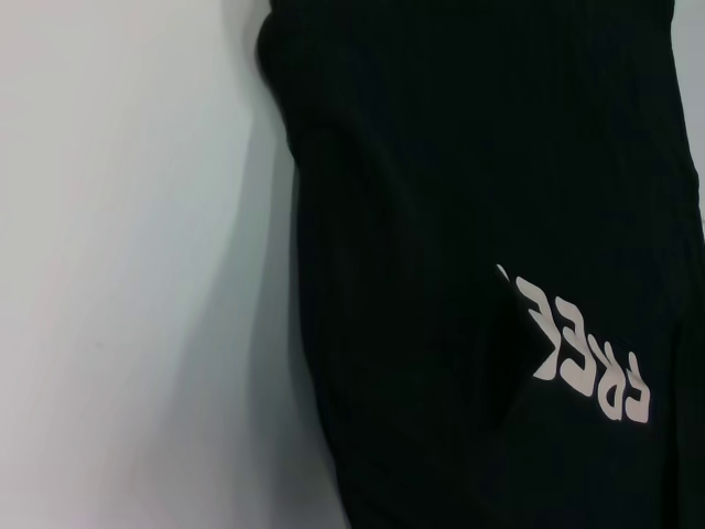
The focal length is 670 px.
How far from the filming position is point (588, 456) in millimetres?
358

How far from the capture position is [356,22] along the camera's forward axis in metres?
0.300

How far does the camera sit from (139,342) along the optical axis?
0.190 m

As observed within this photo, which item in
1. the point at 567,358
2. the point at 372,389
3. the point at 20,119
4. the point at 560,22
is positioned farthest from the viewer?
the point at 560,22

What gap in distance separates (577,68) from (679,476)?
29.0 centimetres

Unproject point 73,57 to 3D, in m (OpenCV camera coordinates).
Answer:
(-0.080, -0.062, 0.199)

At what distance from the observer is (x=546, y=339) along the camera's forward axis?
0.910ft

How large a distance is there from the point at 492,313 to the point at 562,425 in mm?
86

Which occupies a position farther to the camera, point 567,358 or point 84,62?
point 567,358

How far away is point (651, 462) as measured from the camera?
0.414 meters

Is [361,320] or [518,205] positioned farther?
[518,205]

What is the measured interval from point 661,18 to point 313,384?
0.652 metres

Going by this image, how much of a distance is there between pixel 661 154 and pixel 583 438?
33.3cm

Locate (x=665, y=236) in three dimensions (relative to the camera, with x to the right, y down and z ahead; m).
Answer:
(0.258, -0.026, 0.544)

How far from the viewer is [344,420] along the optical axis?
0.230m

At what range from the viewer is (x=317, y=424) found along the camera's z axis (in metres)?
0.230

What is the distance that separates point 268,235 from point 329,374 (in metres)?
0.053

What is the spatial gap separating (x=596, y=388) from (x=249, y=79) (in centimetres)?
26.1

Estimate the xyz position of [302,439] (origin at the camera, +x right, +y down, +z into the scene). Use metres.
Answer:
(-0.014, 0.056, 0.223)

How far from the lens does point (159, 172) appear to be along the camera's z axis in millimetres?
210

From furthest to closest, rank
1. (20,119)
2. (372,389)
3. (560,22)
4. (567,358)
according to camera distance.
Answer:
(560,22), (567,358), (372,389), (20,119)

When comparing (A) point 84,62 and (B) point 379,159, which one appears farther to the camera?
(B) point 379,159

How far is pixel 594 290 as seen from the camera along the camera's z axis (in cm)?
42.2
